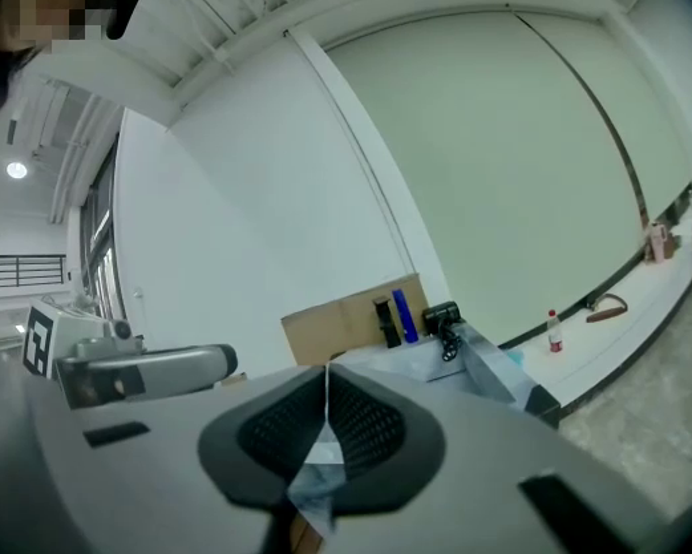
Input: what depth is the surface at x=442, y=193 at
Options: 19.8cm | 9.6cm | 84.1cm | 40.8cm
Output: 84.1cm
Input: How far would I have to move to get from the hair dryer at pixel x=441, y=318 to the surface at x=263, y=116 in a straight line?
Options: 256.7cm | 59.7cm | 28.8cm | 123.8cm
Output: 123.8cm
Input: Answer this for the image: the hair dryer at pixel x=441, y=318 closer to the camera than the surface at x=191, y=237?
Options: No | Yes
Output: Yes
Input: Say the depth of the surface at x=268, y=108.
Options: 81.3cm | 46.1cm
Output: 81.3cm
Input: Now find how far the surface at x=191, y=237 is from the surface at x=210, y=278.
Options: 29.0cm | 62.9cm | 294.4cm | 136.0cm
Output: 29.0cm
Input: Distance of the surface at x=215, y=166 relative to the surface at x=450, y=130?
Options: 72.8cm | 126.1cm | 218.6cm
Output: 126.1cm
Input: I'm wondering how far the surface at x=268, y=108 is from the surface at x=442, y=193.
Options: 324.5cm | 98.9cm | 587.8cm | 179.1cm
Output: 98.9cm
